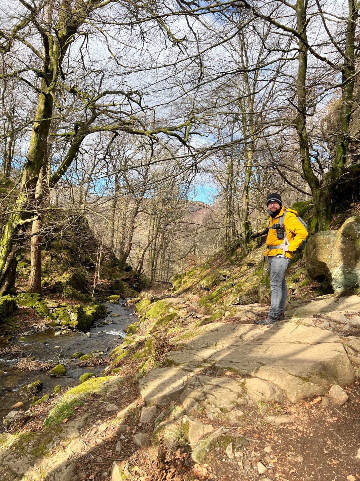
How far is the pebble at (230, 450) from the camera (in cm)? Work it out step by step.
Opposite edges: (230, 442), (231, 459)
Real size: about 12.9 cm
Apparent size = sqrt((231 - 230)^2 + (459 - 442)^2) = 17 px
Focal length: about 250 px
Distance = focal length * real size / apparent size = 250 * 12.9 / 17 = 189.7 cm
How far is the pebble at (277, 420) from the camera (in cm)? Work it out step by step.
Opposite edges: (264, 419), (293, 420)
Real size: about 27.1 cm
Apparent size = sqrt((293 - 264)^2 + (420 - 419)^2) = 29 px
Distance = focal length * real size / apparent size = 250 * 27.1 / 29 = 233.6 cm
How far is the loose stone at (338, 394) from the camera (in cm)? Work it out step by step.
Opposite edges: (338, 385), (338, 404)
Real size: about 19.1 cm
Apparent size = 404 - 385 = 19 px
Distance = focal length * real size / apparent size = 250 * 19.1 / 19 = 251.3 cm
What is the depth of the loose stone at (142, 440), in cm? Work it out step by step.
Opposite edges: (132, 440), (149, 440)
Real size: about 17.2 cm
Apparent size = 149 - 132 = 17 px
Distance = focal length * real size / apparent size = 250 * 17.2 / 17 = 252.9 cm
